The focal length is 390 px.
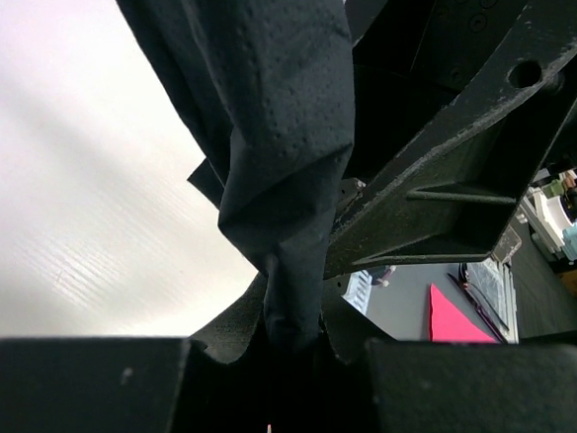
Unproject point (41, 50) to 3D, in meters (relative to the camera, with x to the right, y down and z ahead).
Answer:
(-0.213, -0.143, 0.341)

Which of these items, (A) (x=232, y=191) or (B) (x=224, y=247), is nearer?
(A) (x=232, y=191)

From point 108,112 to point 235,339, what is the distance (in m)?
0.34

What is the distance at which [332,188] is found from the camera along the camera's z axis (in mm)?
72

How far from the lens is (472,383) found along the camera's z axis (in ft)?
0.10

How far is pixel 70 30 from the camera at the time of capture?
367 mm

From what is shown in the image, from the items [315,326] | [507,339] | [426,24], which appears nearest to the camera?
[315,326]

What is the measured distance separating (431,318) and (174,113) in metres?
0.47

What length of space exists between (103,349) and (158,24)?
2.22 inches

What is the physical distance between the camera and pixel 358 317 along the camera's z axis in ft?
0.30

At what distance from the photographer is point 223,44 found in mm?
54

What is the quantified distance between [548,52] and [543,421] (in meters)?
0.11

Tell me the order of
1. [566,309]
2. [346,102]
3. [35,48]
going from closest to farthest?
[346,102] → [35,48] → [566,309]

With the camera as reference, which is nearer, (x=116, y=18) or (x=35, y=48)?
(x=35, y=48)

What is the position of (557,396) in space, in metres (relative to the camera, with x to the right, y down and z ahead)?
(0.022, 0.015, 0.030)

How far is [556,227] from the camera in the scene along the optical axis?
4.198 ft

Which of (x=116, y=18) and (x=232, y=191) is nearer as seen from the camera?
(x=232, y=191)

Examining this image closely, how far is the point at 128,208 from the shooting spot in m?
0.34

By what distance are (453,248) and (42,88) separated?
1.139 ft

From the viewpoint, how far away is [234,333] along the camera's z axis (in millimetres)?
82

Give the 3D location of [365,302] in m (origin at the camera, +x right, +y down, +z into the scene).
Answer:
(0.102, 0.114, 0.511)

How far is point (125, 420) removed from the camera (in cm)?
3.0

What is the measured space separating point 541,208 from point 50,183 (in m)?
1.41
